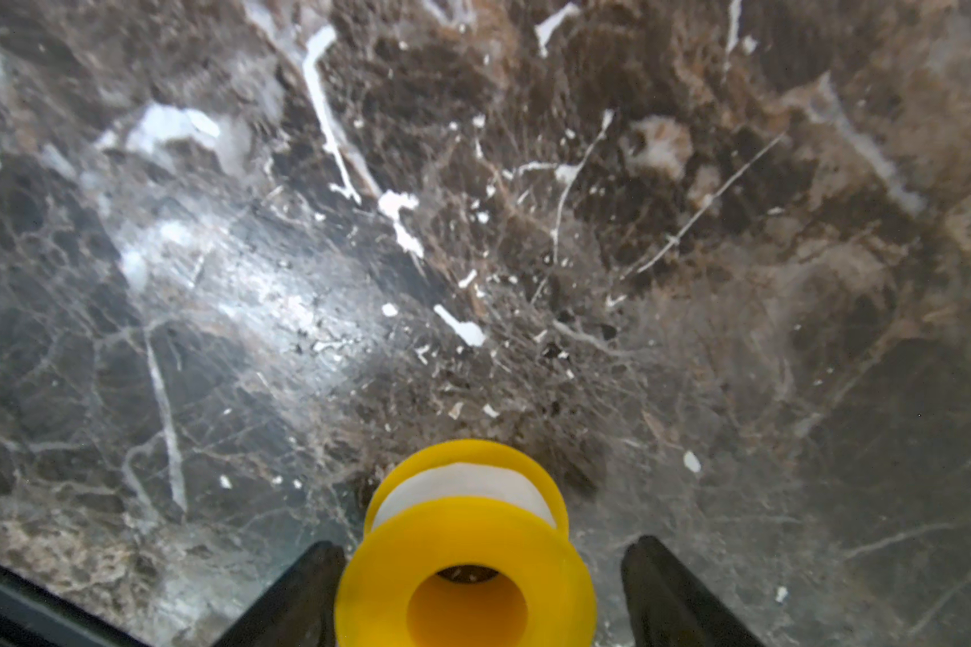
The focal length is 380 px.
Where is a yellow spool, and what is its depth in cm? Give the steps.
Pixel: (423, 629)
Edge pixels: (350, 562), (582, 562)
Size in pixels = 582 - 350 = 232 px
Actual size ~ 5.0 cm
Distance = focal length * actual size / size in pixels = 380 * 5.0 / 232 = 8.2 cm
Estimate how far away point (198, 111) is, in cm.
8.2
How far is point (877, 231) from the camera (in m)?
0.096
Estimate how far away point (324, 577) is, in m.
0.085
